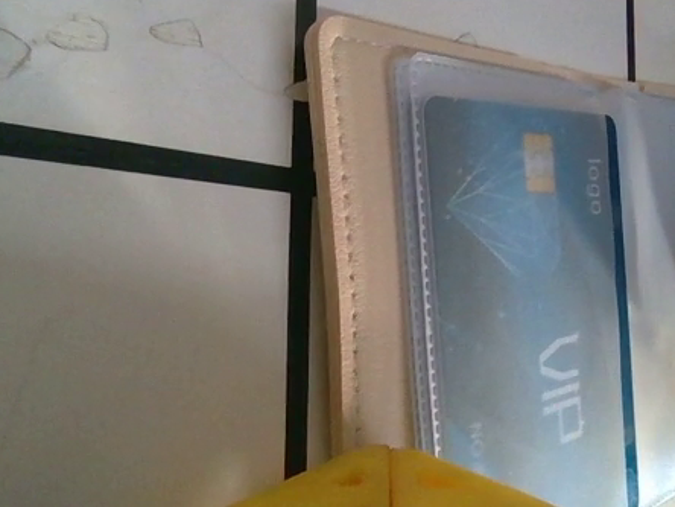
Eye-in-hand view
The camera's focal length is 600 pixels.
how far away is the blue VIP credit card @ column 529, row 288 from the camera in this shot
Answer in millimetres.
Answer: That's 108 millimetres.
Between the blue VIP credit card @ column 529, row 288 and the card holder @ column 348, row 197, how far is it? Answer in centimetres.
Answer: It comes to 4.0 centimetres.
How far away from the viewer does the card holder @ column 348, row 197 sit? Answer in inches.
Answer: The card holder @ column 348, row 197 sits about 3.6 inches away.
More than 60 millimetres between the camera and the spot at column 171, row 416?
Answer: yes
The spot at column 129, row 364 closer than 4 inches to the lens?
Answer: yes
